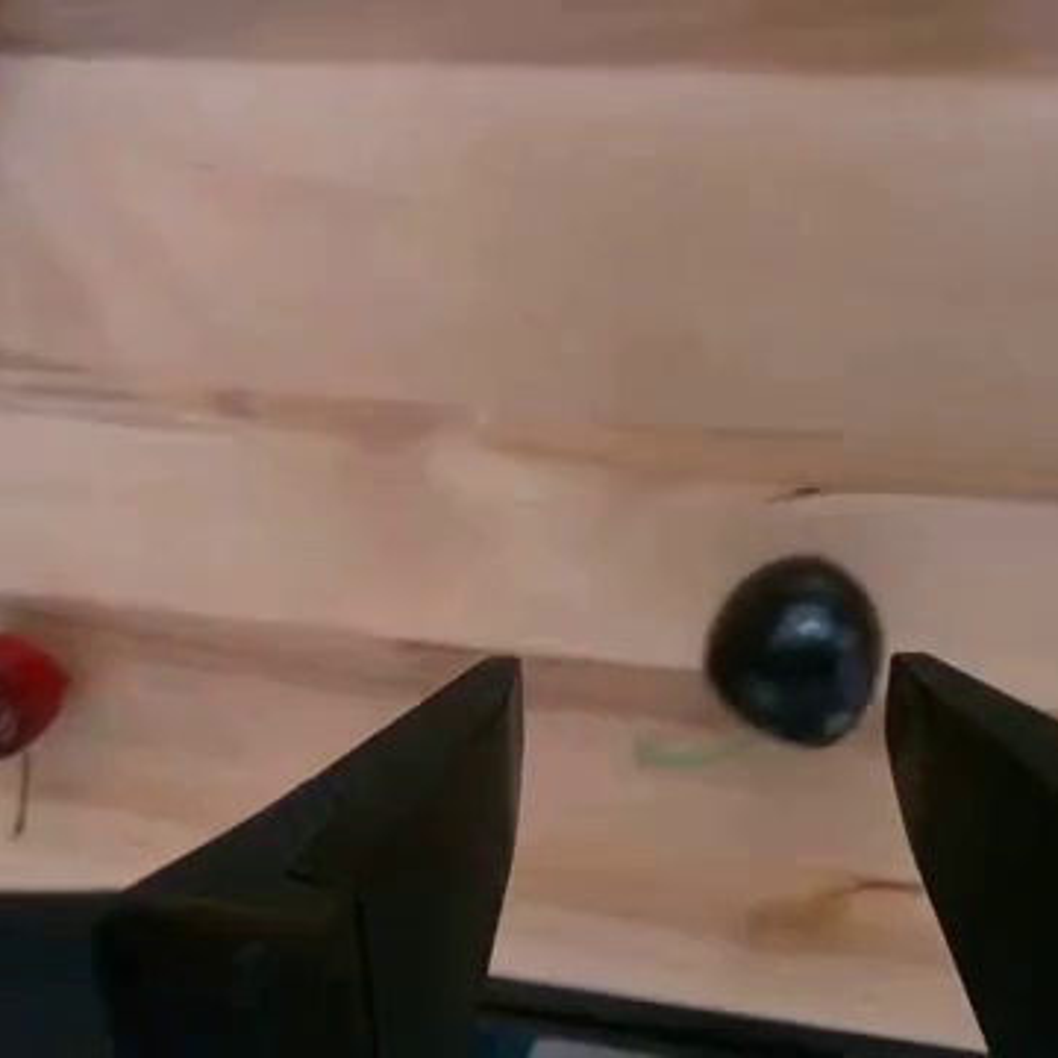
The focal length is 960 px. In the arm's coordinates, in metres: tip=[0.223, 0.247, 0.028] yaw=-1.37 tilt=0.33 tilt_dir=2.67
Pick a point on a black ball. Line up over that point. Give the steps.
Black ball: pixel (794, 645)
Going straight down, the gripper lands at: (754, 512)
Offset right in the image ≈ 0.007 m
Offset up in the image ≈ -0.009 m
Image right, in the arm's axes = (cos(yaw), sin(yaw)) = (cos(-1.37), sin(-1.37)) = (0.199, -0.980)
Image up, in the arm's axes = (-sin(yaw), cos(yaw)) = (0.980, 0.199)
Move = offset right · image right + offset up · image up = 0.007 · (0.199, -0.980) + (-0.009) · (0.980, 0.199) = (-0.007, -0.009) m
New position = tip + move = (0.223, 0.247) + (-0.007, -0.009) = (0.216, 0.238) m
Length of the move = √((-0.007)² + (-0.009)²) = 0.011 m
Already lined up (within 0.02 m)? 0.011 < 0.02, so yes
